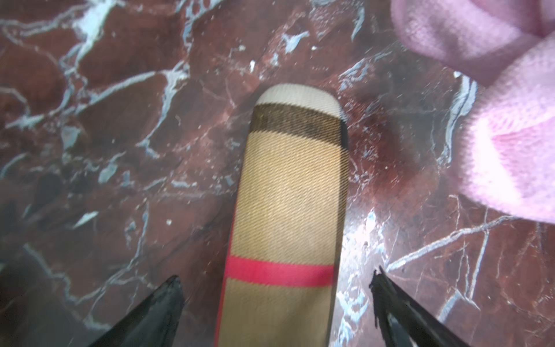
Going 2 inches along the direction the fingers point: short of the case still? Return a boolean. false
You're looking through the wrist camera. How would you move to aim straight at the case? 0.2 inches to the right, 1.4 inches up
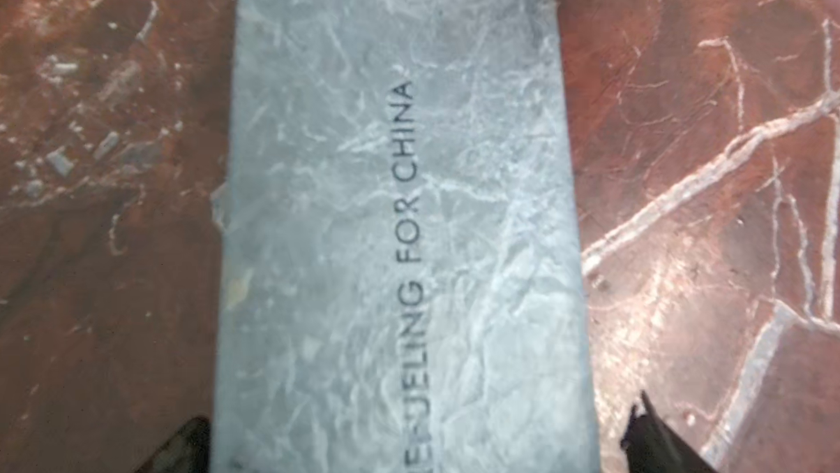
You're looking through the wrist camera. How would you move to aim straight at the grey eyeglass case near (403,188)? 0.1 inches to the left, 1.8 inches up
